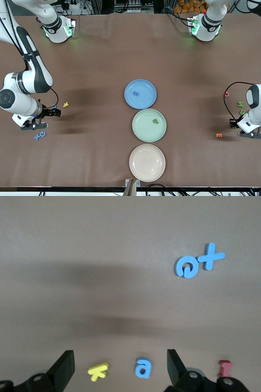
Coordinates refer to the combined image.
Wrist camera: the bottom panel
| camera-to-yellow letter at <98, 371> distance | 256 millimeters |
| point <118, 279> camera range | 237 millimeters |
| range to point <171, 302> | 243 millimeters |
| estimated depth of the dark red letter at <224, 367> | 252 millimeters |
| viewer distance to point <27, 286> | 240 millimeters |
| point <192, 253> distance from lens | 229 millimeters |
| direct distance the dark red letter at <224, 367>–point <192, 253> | 190 millimeters |
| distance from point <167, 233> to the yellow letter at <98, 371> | 238 millimeters |
